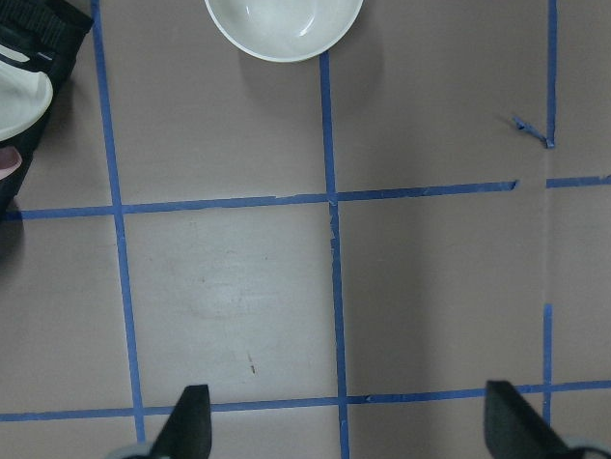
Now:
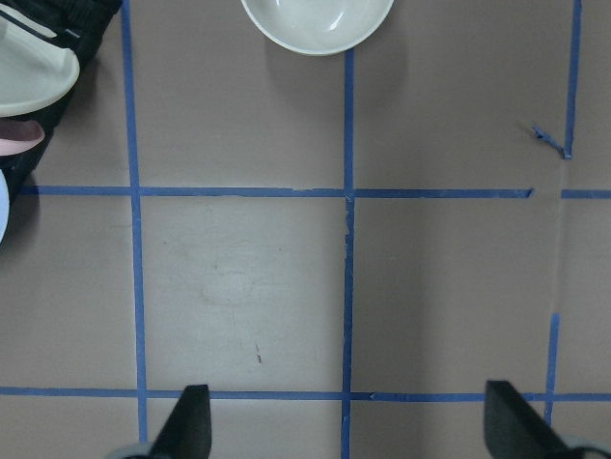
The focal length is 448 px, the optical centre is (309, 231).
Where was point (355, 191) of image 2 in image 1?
[338, 195]
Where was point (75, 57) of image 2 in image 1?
[48, 80]
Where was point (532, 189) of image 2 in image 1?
[516, 181]
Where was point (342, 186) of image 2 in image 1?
[324, 191]
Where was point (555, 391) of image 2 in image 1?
[552, 382]
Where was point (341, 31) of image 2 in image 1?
[313, 35]
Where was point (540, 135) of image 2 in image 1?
[521, 126]
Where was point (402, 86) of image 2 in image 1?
[377, 87]
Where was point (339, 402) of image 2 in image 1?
[336, 407]
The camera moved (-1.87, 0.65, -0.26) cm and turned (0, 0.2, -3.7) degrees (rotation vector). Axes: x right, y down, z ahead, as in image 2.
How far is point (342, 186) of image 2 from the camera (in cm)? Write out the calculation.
In image 1: (324, 191)
Lens distortion: small
Corrected for the turn = (324, 191) rotated by (0, -0.2, 3.7) degrees = (325, 192)
Disparity in x = 325 - 342 = -17 px
Pixels from centre = 325 - 309 = 16 px
Depth = (focal length * move right - pixels from centre * move ahead) / disparity = (448 * (-1.87) - 16 * (-0.26)) / (-17) = (-837.76 - (-4.16)) / (-17) = -833.6 / (-17) = 49.0 cm
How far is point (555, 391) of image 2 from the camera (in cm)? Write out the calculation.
In image 1: (552, 382)
Lens distortion: small
Corrected for the turn = (552, 382) rotated by (0, -0.2, 3.7) degrees = (540, 397)
Disparity in x = 540 - 555 = -15 px
Pixels from centre = 540 - 309 = 231 px
Depth = (focal length * move right - pixels from centre * move ahead) / disparity = (448 * (-1.87) - 231 * (-0.26)) / (-15) = (-837.76 - (-60.06)) / (-15) = -777.7 / (-15) = 51.8 cm
